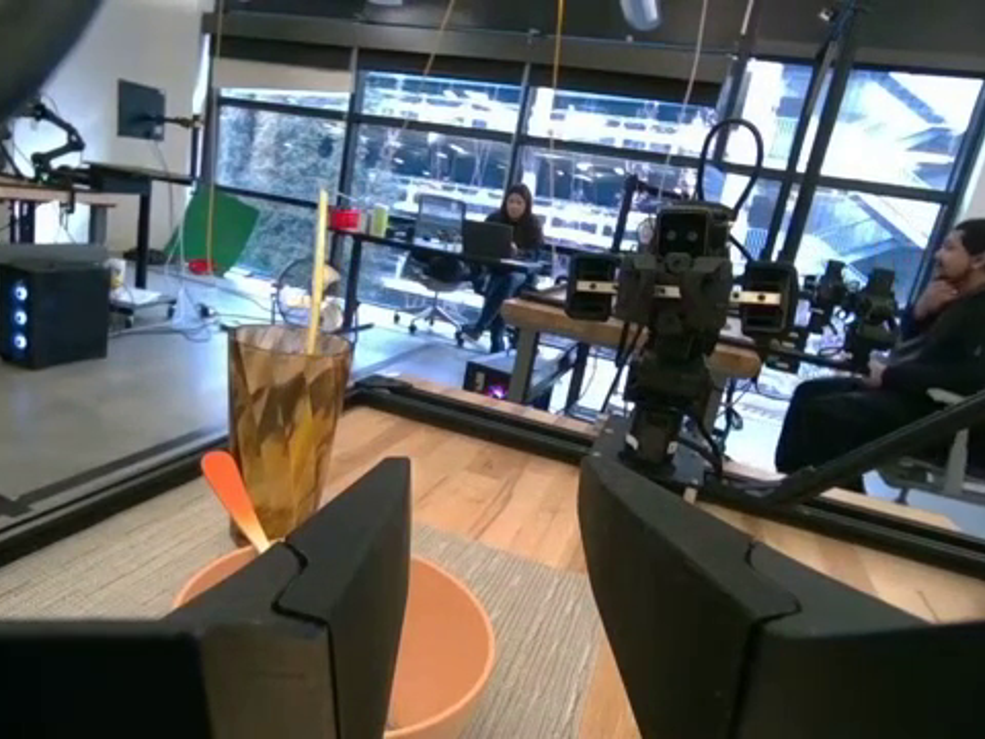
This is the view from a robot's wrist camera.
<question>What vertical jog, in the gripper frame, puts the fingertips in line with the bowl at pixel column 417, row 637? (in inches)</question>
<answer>7.4 down</answer>
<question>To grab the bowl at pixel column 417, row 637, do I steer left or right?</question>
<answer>left</answer>
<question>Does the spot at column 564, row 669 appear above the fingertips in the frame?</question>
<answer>no</answer>
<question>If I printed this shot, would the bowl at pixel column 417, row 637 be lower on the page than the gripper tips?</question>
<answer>yes</answer>
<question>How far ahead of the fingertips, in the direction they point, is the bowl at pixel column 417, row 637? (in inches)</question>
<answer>7.1</answer>
